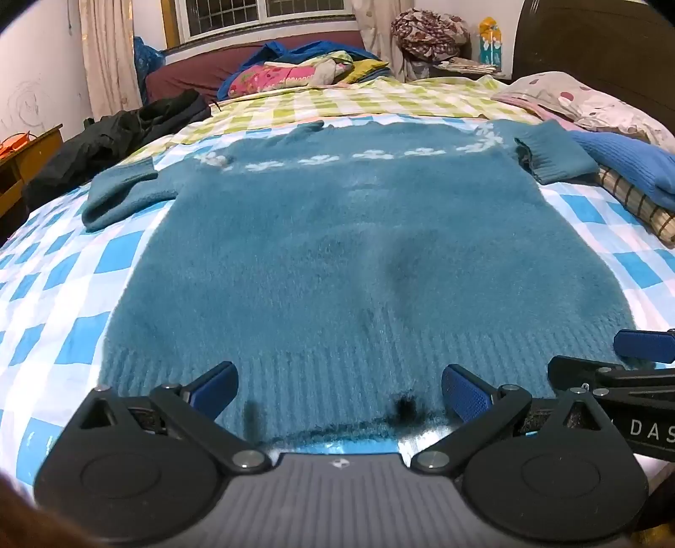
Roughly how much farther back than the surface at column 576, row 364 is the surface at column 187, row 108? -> 0.681 meters.
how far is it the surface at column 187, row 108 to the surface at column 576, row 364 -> 1.112 meters.
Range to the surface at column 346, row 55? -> 1.496 meters.
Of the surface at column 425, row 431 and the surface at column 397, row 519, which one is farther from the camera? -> The surface at column 425, row 431.
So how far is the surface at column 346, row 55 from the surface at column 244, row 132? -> 1.427 meters.
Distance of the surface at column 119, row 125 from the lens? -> 0.611 meters.
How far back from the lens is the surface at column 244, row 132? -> 0.597 meters.
